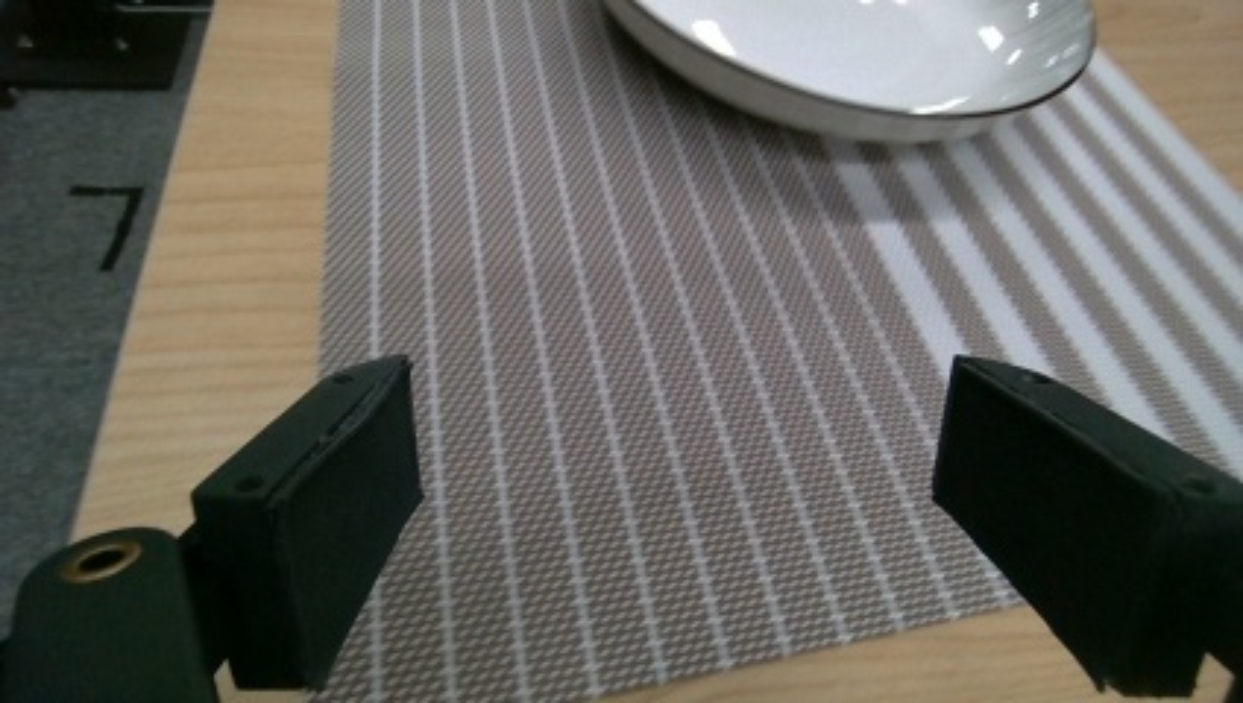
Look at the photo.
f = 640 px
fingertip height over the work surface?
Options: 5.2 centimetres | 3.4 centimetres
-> 3.4 centimetres
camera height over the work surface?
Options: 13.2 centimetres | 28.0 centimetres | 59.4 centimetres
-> 13.2 centimetres
